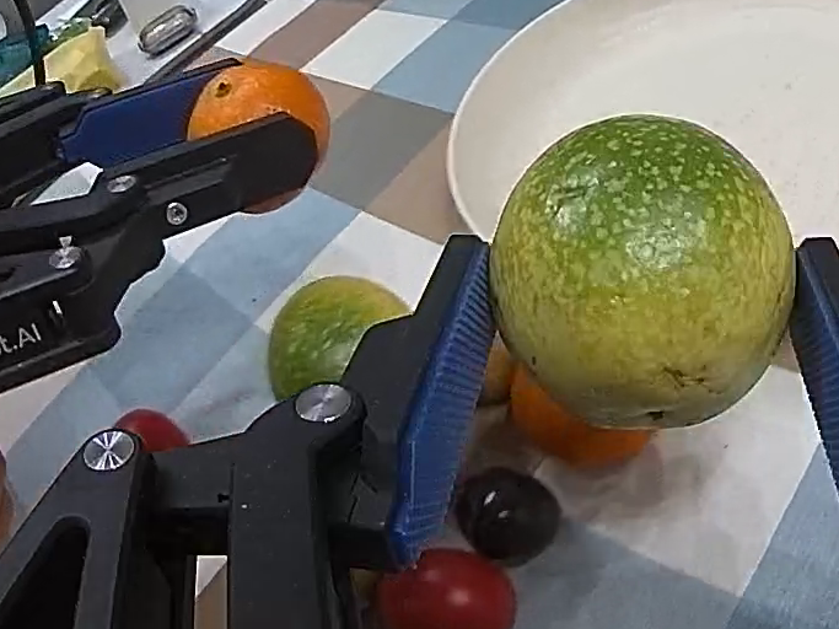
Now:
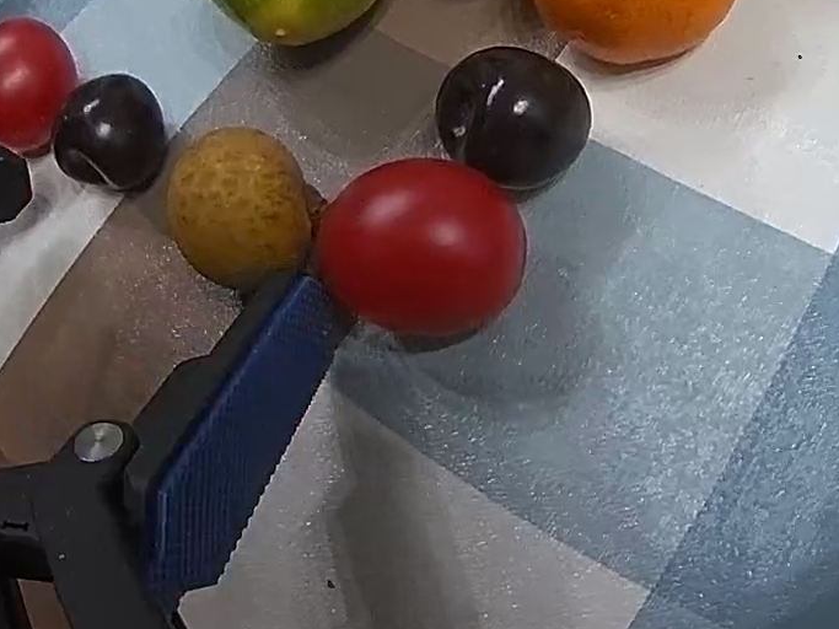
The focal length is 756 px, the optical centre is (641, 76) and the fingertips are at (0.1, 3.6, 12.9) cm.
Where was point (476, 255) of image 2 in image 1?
[480, 608]
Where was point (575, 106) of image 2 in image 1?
[547, 507]
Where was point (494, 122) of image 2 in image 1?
[487, 523]
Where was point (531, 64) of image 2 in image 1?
[514, 482]
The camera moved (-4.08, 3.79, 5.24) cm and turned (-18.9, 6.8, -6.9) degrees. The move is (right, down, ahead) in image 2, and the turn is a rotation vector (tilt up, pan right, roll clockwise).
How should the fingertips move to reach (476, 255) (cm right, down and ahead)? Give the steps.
Same point in image 1: (480, 608)
Lens distortion: too large to triangulate
Depth by eye ~ 10.4 cm
Right of the camera = (x - centre x) * depth / focal length = (476 - 641) * 10.4 / 756 = -2.3 cm
Down from the camera = (y - centre y) * depth / focal length = (255 - 76) * 10.4 / 756 = 2.5 cm
Offset = (right, down, depth) - fingertips = (-2.3, 2.5, 10.4) - (0.1, 3.6, 12.9) = (-2.4, -1.1, -2.5) cm
Is that point where the fingertips would close? maybe
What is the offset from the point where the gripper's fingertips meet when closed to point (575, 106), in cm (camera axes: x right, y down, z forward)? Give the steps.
Same point in image 1: (547, 507)
Lens distortion: too large to triangulate
Depth by eye ~ 12.5 cm
Right of the camera = (x - centre x) * depth / focal length = (575 - 641) * 12.5 / 756 = -1.1 cm
Down from the camera = (y - centre y) * depth / focal length = (106 - 76) * 12.5 / 756 = 0.5 cm
Offset = (right, down, depth) - fingertips = (-1.1, 0.5, 12.5) - (0.1, 3.6, 12.9) = (-1.2, -3.1, -0.4) cm
Is that point where the fingertips would close? no
